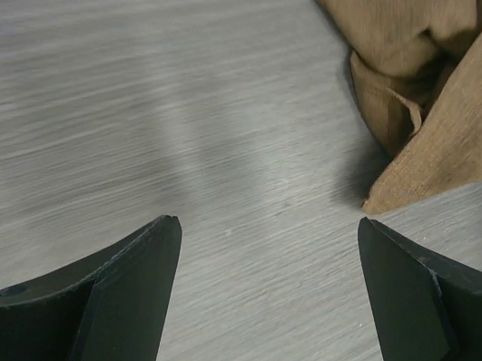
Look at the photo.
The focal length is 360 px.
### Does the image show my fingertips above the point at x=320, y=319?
yes

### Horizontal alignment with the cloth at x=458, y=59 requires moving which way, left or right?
right

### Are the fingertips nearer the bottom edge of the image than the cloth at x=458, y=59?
yes

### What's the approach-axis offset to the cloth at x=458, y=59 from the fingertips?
~15.7cm

